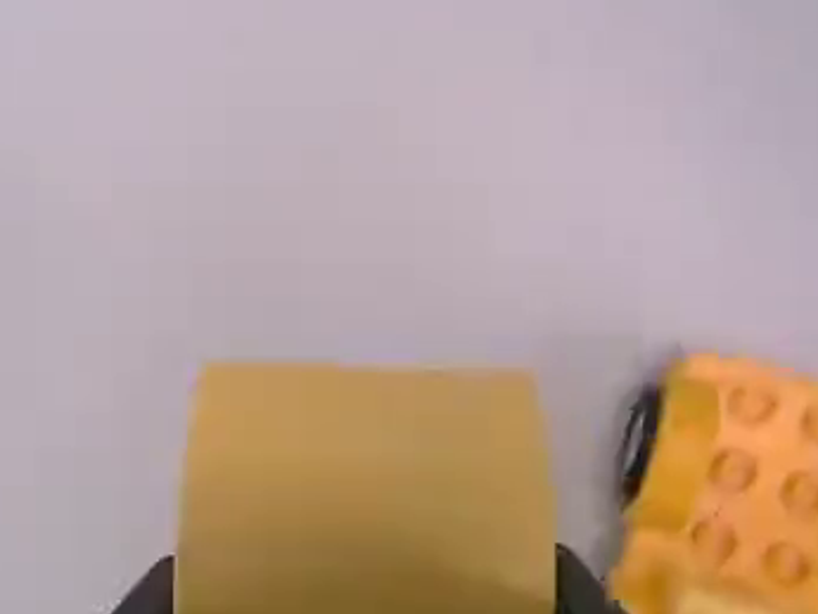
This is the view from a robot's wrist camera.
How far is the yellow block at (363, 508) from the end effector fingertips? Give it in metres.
Around 0.021 metres to the yellow block at (363, 508).
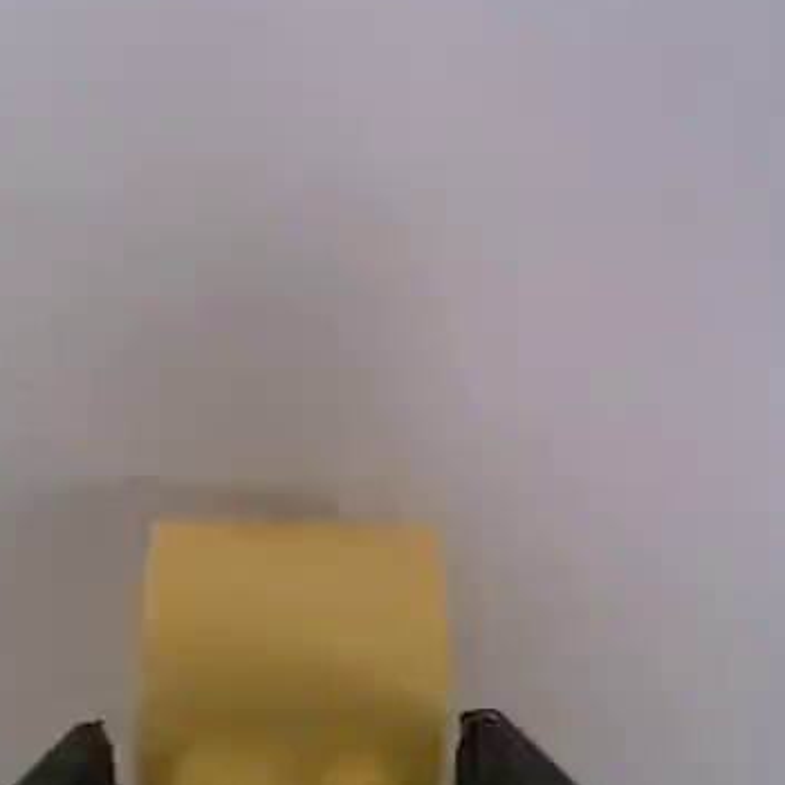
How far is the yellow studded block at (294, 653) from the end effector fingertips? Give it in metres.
Around 0.020 metres to the yellow studded block at (294, 653).
